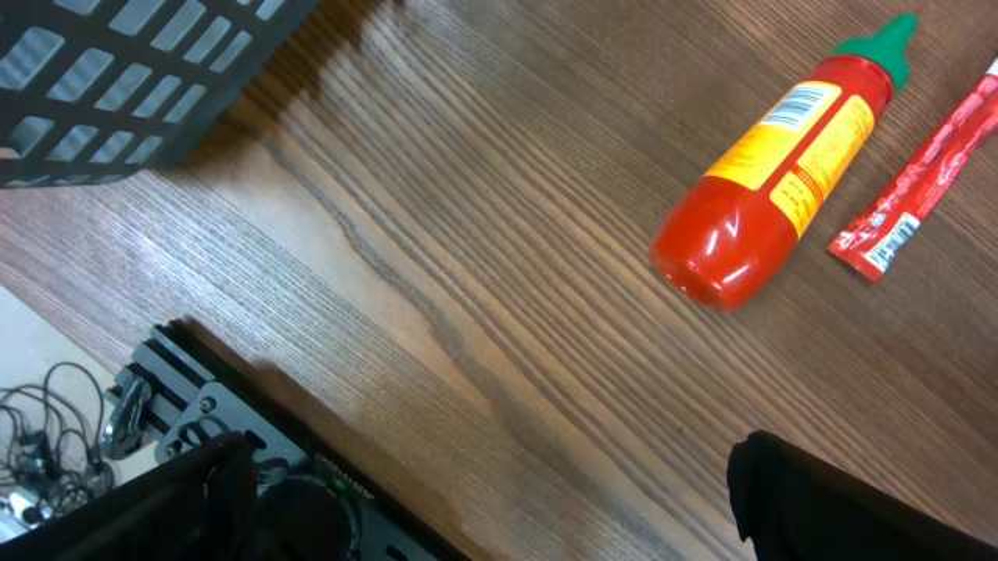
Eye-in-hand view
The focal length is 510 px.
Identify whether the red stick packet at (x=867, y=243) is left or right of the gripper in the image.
Right for the red stick packet at (x=867, y=243).
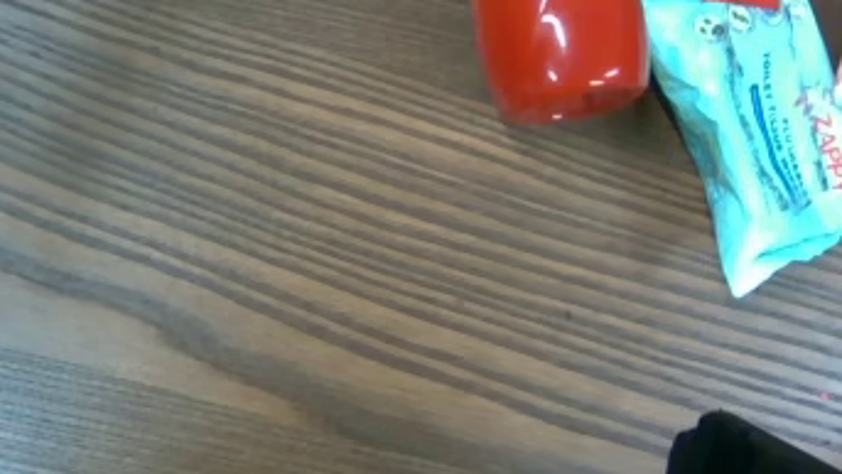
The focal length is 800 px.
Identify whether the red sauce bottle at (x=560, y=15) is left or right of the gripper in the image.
Right for the red sauce bottle at (x=560, y=15).
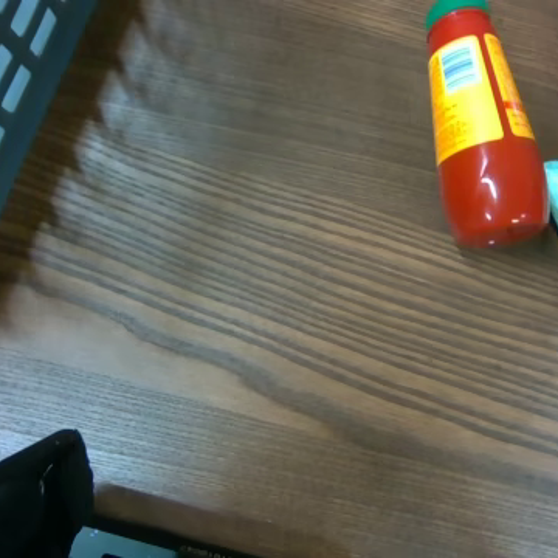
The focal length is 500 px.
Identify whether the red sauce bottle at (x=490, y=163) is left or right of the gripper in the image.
Right for the red sauce bottle at (x=490, y=163).
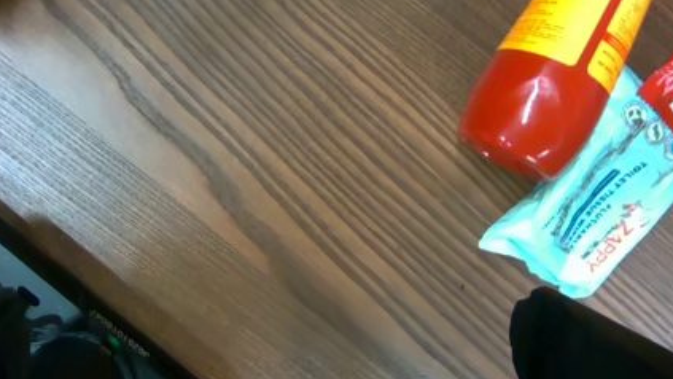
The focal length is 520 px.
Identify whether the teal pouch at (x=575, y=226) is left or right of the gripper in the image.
Right for the teal pouch at (x=575, y=226).
